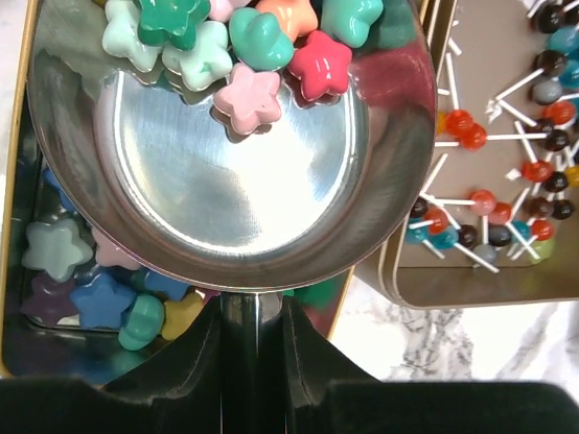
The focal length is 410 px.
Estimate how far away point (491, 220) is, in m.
0.25
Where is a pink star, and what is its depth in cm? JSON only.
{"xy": [248, 99], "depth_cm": 14.1}
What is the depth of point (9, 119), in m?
0.16
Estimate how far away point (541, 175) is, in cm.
24.9
